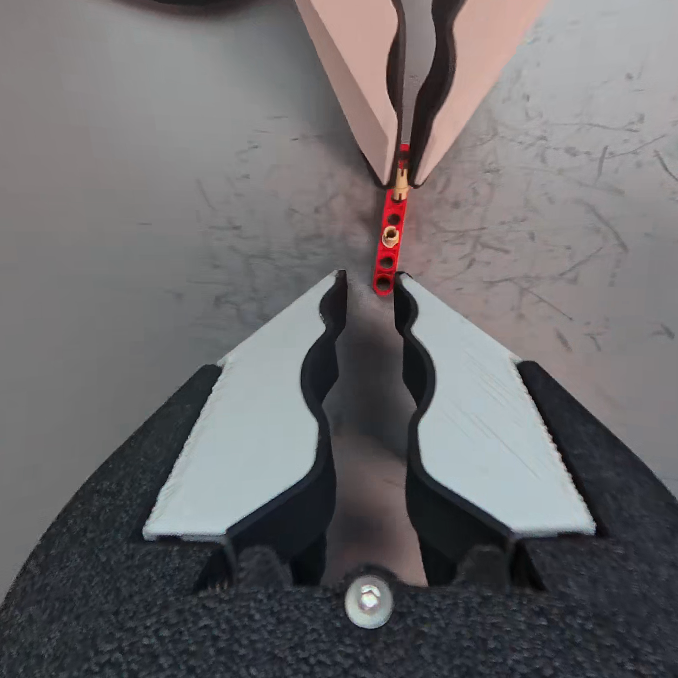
(1) The point at (277, 543) is how far from the point at (193, 177) (cm)?
Solution: 13.6 centimeters
(2) Estimate the camera's range to the point at (277, 543). (Unit: cm)
Solution: 7.1 centimeters
(3) Roughly how far is the beam at (387, 251) from the point at (254, 246) in the actual scene (cm)?
Solution: 4.8 centimeters
(4) What depth does the camera see the beam at (387, 251) at (cm)?
Solution: 15.1 centimeters
(5) Give me the direct distance from the point at (544, 63) to the point at (137, 194). (Unit: cm)
Solution: 16.0 centimeters
(6) What distance separates the point at (391, 246) from the point at (16, 110) (cm)?
Solution: 14.7 centimeters
